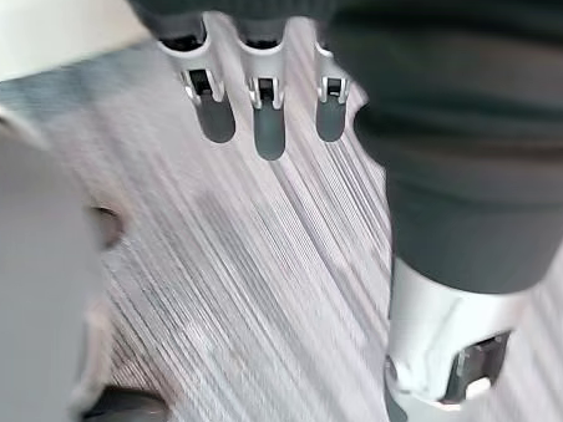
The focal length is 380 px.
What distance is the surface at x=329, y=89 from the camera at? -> Roughly 154 millimeters.
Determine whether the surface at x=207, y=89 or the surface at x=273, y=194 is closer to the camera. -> Going with the surface at x=207, y=89.
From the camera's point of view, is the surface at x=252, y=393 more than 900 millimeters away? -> no
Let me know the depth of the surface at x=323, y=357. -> I'd say 582 millimeters.
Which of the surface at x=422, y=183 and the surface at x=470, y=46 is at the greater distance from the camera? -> Looks like the surface at x=422, y=183.
